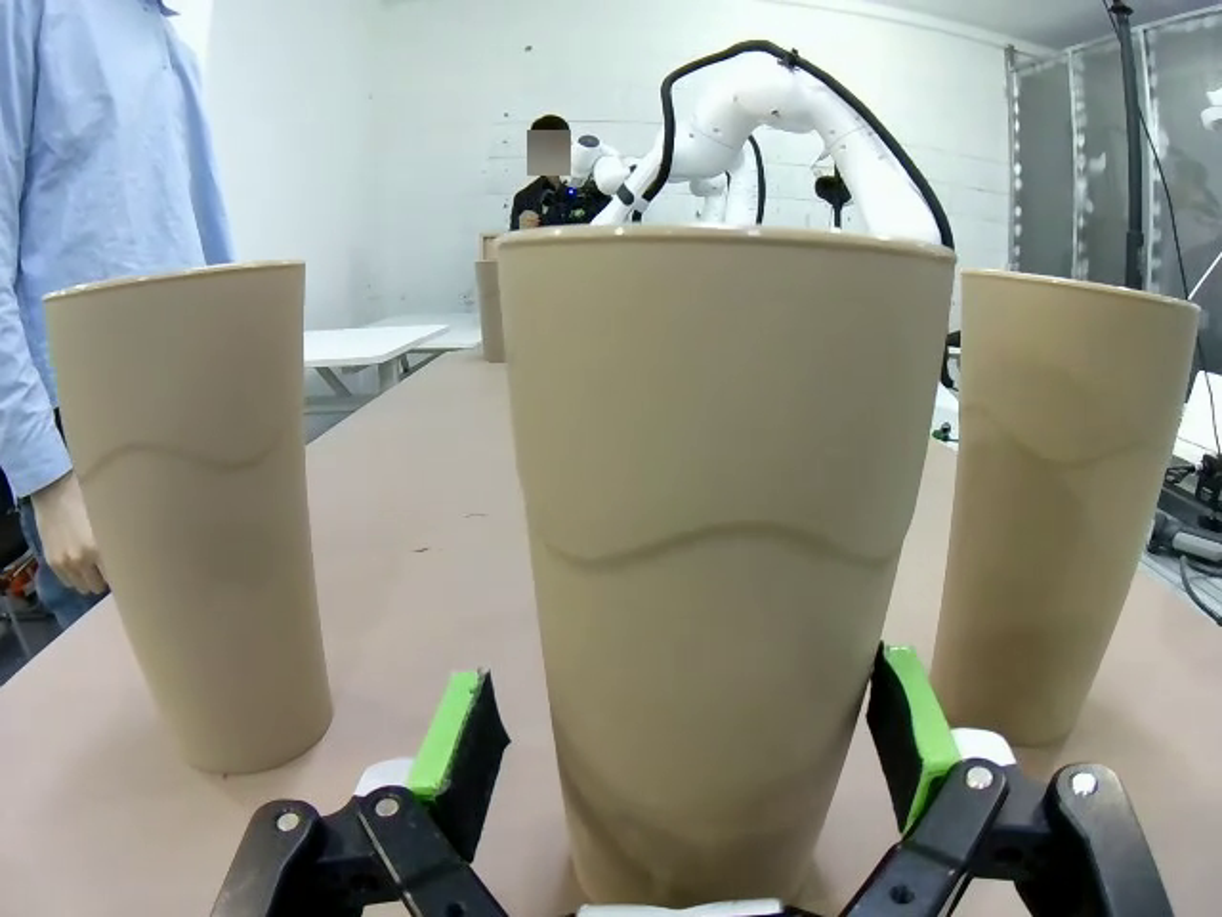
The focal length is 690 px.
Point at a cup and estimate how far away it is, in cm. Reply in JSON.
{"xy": [724, 554], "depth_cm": 9.9}
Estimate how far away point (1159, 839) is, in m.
0.143
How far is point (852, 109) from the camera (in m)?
0.970
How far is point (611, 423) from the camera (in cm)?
9.7
